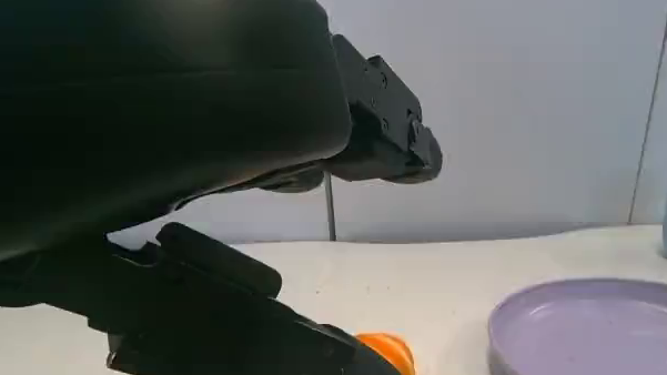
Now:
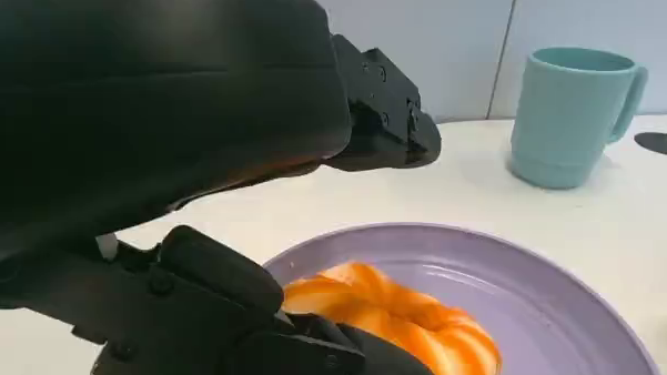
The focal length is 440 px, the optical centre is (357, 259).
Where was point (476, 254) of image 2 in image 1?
[659, 300]
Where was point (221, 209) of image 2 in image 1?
[436, 281]
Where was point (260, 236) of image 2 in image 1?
[474, 297]
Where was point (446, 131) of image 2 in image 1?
[595, 233]
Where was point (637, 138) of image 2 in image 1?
out of view
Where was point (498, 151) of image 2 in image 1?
[646, 245]
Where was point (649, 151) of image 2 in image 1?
out of view
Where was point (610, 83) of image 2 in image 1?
out of view
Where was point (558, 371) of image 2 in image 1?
out of view
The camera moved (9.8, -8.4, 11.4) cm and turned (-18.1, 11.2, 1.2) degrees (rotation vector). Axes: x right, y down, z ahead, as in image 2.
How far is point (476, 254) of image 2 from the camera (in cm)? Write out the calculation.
In image 1: (659, 300)
Lens distortion: small
Corrected for the turn = (659, 300) rotated by (18.1, -11.2, -1.2) degrees = (550, 157)
Parallax in y = 157 - 254 = -97 px
Pixels from centre = 157 - 259 = -102 px
Depth = (focal length * move down - pixels from centre * move ahead) / parallax = (440 * (-8.4) - (-102) * 11.4) / (-97) = (-3696 - (-1162.8)) / (-97) = -2533.2 / (-97) = 26.1 cm
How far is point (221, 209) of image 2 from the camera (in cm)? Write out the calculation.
In image 1: (436, 281)
Lens distortion: small
Corrected for the turn = (436, 281) rotated by (18.1, -11.2, -1.2) degrees = (349, 139)
Parallax in x = 349 - 221 = 128 px
Pixels from centre = 349 - 357 = -8 px
Depth = (focal length * move right - pixels from centre * move ahead) / parallax = (440 * 9.8 - (-8) * 11.4) / 128 = (4312 - (-91.2)) / 128 = 4403.2 / 128 = 34.4 cm
